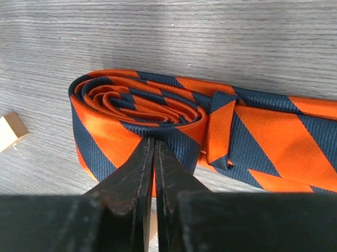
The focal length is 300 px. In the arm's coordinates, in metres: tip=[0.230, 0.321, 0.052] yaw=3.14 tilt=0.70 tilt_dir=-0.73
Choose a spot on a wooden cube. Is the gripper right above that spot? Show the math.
Wooden cube: pixel (6, 131)
Spot straight below the gripper: (188, 117)
Error right in the image: about -0.179 m
Error up in the image: about -0.055 m
Image right, in the arm's axes = (cos(yaw), sin(yaw)) = (cos(3.14), sin(3.14)) = (-1.000, 0.002)
Image up, in the arm's axes = (-sin(yaw), cos(yaw)) = (-0.002, -1.000)
Move = error right * image right + error up * image up = -0.179 * (-1.000, 0.002) + (-0.055) * (-0.002, -1.000) = (0.179, 0.055) m
Goal = tip + move = (0.230, 0.321) + (0.179, 0.055) = (0.409, 0.376) m
Distance to move = sqrt(0.179^2 + 0.055^2) = 0.187 m
Lined up (within 0.02 m)? 0.187 >= 0.02, so no
